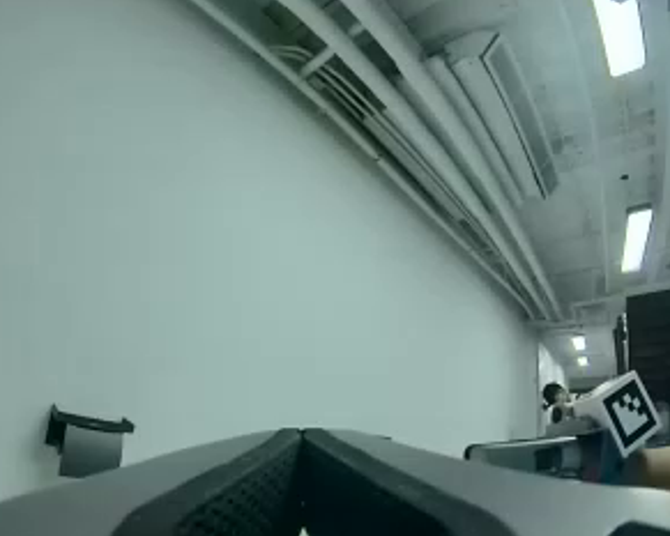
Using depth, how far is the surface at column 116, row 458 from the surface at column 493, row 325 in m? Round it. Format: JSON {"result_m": 3.36}
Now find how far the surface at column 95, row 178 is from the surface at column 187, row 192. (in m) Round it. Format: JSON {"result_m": 0.28}
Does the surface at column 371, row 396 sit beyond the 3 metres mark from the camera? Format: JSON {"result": false}
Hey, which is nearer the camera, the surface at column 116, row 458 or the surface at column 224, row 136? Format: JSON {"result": "surface at column 116, row 458"}
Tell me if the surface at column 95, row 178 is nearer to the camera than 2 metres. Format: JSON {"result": true}
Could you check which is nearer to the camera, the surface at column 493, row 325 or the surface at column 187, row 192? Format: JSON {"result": "surface at column 187, row 192"}
